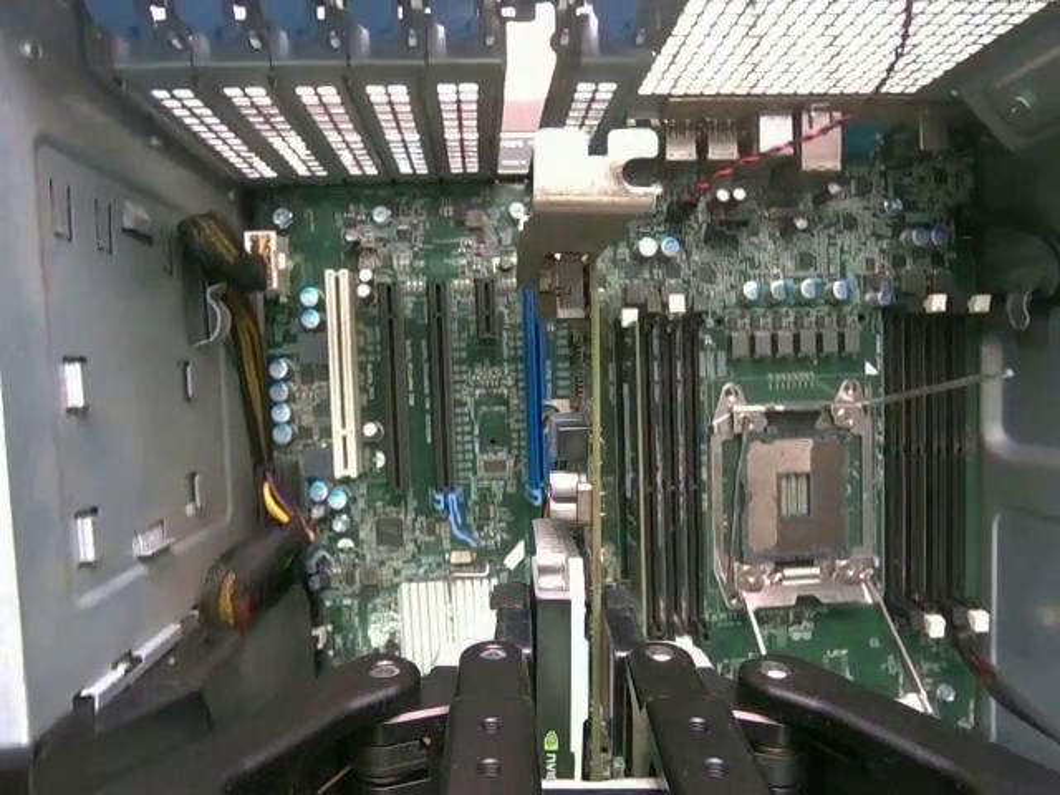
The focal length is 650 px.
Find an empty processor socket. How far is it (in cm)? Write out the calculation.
Pixel: (795, 497)
Endpoints: (790, 403), (796, 601)
Span in pixels = sqrt((796 - 790)^2 + (601 - 403)^2) = 198 px
True span ≈ 8.8 cm
Depth = focal length * true span / span in pixels = 650 * 8.8 / 198 = 28.9 cm
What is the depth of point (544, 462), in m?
0.277
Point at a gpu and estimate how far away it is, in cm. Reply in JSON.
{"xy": [562, 611], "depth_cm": 13.3}
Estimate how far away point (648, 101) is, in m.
0.251
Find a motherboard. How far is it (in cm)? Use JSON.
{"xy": [479, 380], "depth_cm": 28.5}
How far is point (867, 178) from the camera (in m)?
0.292
